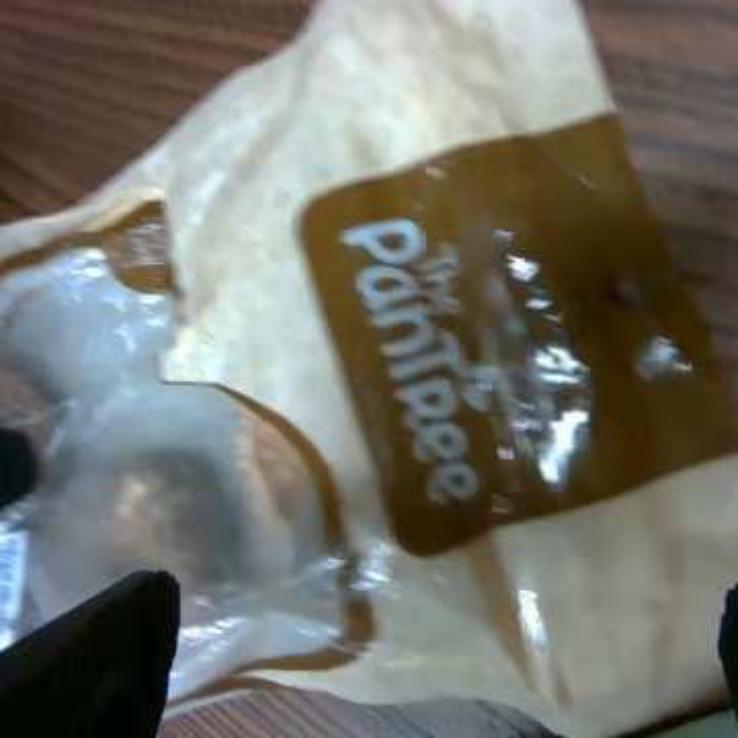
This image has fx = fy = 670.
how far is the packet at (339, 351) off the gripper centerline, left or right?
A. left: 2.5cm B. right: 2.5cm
A.
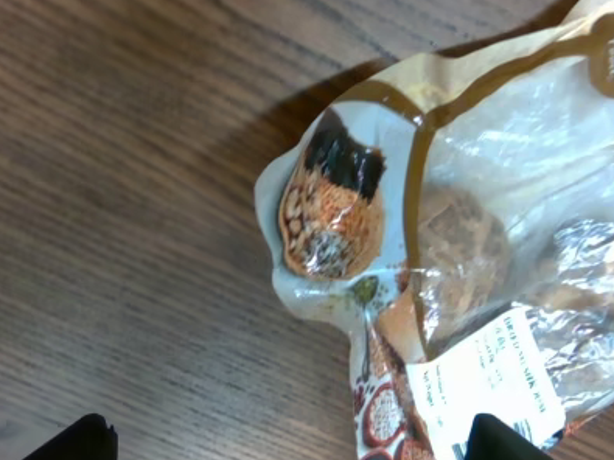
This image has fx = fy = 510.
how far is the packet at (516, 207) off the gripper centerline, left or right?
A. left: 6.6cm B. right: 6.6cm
B.
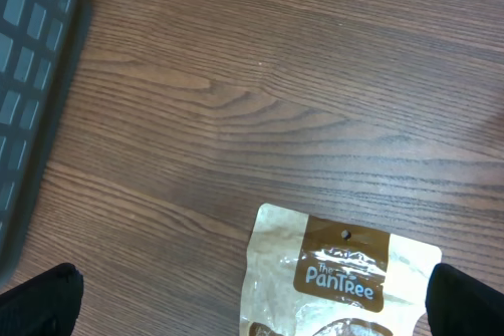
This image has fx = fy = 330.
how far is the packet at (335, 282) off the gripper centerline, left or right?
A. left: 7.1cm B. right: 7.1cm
B.
